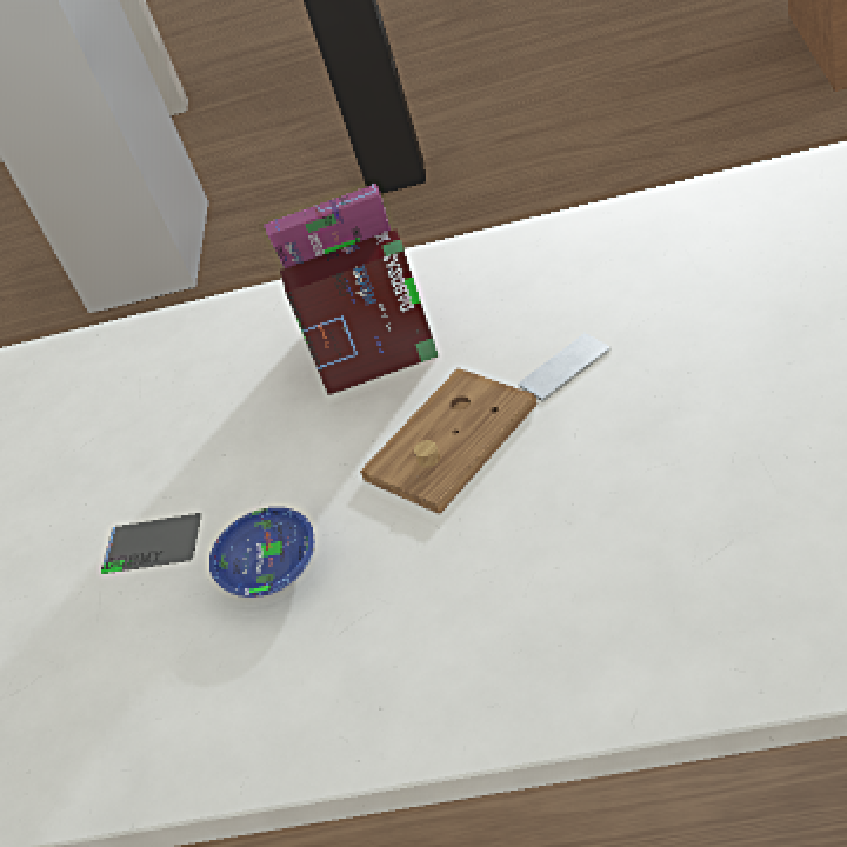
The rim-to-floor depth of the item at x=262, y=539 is 2.2 centimetres.
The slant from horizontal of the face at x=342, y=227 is 62 deg.
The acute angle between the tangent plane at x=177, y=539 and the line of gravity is 90 deg.
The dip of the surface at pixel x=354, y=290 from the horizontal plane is 90 deg.
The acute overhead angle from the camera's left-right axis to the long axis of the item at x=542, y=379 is 38 deg.
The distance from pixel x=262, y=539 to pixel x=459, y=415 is 20.0 centimetres.
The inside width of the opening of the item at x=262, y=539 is 8.1 centimetres.
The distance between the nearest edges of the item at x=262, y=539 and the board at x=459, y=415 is 6.8 centimetres.
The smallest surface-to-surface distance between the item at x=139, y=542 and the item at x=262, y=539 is 3.8 centimetres.
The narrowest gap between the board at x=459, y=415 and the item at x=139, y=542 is 14.9 centimetres.
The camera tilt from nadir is 48 deg.
